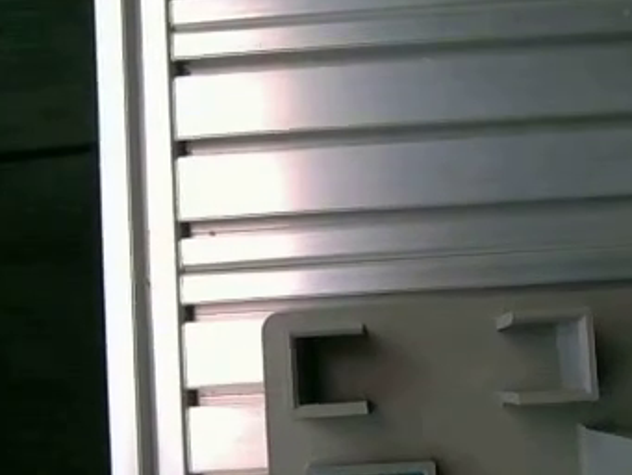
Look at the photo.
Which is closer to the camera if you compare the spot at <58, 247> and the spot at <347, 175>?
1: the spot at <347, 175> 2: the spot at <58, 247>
1: the spot at <347, 175>

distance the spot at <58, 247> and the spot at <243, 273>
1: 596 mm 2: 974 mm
2: 974 mm

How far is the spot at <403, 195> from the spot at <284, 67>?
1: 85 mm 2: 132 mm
1: 85 mm

